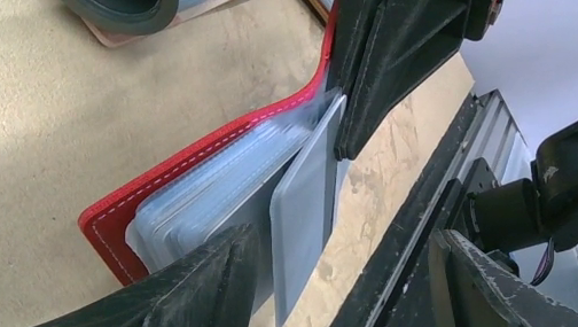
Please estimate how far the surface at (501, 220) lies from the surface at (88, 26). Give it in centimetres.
35.9

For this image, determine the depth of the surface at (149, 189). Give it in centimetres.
15.4

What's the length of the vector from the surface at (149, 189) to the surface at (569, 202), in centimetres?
34.8

